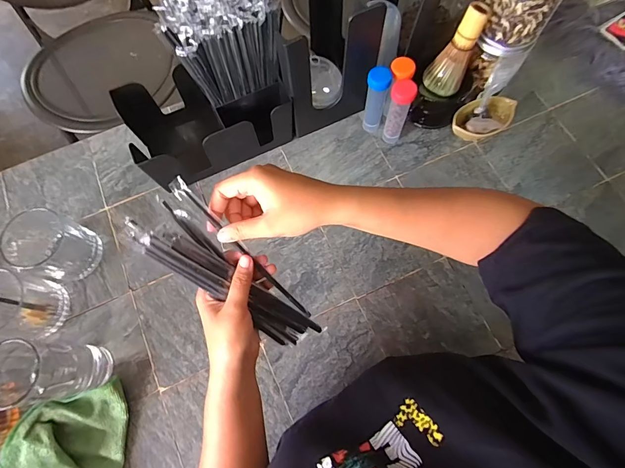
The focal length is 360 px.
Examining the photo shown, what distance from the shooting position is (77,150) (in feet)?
2.054

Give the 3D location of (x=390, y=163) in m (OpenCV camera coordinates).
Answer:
(0.129, -0.118, 0.591)

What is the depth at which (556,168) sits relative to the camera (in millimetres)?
586

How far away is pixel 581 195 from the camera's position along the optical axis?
0.569m

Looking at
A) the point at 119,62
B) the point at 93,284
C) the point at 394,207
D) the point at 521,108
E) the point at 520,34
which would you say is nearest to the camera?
the point at 394,207

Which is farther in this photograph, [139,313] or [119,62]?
[119,62]

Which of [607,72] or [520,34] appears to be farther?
[607,72]

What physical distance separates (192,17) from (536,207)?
1.428 ft

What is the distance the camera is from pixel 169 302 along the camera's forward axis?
1.727 feet

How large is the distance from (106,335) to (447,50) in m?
0.639

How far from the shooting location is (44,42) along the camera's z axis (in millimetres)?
1054

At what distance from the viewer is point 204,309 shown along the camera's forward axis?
0.359m

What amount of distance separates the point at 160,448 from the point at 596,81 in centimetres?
90.5

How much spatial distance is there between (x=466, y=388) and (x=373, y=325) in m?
0.237

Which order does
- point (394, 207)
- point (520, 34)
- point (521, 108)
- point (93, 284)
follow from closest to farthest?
1. point (394, 207)
2. point (520, 34)
3. point (93, 284)
4. point (521, 108)

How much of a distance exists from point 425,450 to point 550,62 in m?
0.704

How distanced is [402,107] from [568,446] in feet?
1.449

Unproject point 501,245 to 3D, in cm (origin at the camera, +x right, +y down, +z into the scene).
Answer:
(17.9, 1.1, 33.7)

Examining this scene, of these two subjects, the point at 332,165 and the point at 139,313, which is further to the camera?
the point at 332,165

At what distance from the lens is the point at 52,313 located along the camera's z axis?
1.637 feet

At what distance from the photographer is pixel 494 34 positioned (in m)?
0.493

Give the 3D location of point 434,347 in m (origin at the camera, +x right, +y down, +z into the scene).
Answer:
(0.169, 0.157, 0.494)
